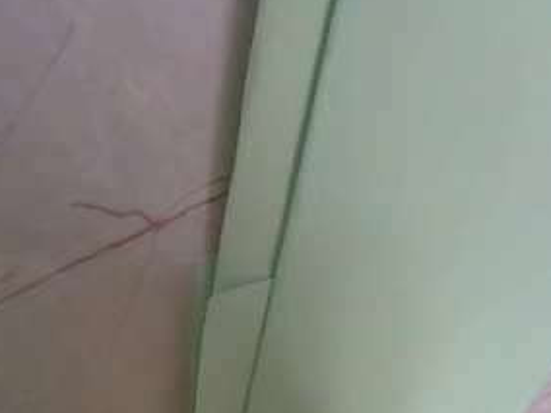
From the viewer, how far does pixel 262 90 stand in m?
0.07

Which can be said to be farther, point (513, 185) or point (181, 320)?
point (513, 185)

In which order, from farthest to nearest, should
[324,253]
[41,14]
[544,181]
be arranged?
[544,181], [324,253], [41,14]

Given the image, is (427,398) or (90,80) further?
(427,398)

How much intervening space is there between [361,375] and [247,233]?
1.03 inches

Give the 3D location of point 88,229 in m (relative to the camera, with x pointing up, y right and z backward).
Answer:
(-0.002, -0.015, -0.063)

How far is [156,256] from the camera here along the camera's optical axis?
67mm

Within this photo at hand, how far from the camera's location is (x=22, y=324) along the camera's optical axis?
62mm

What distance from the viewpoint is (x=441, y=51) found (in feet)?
0.27

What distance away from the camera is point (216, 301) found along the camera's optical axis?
0.239 feet

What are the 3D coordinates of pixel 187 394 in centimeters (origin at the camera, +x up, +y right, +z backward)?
(-1.8, -0.9, -7.4)

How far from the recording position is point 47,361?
0.209 ft

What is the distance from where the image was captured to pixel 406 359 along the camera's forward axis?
0.304ft

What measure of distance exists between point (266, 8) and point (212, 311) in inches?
1.11

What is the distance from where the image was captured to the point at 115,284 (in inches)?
2.59

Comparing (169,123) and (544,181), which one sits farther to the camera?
(544,181)

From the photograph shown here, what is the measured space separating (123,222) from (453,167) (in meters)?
0.04

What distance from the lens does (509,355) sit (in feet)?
0.35

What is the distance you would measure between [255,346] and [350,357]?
14 millimetres

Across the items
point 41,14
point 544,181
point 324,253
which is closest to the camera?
point 41,14

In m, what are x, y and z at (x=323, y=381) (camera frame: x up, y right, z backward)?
(-0.019, 0.005, -0.084)

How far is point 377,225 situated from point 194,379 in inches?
1.01

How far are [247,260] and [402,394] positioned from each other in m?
0.03
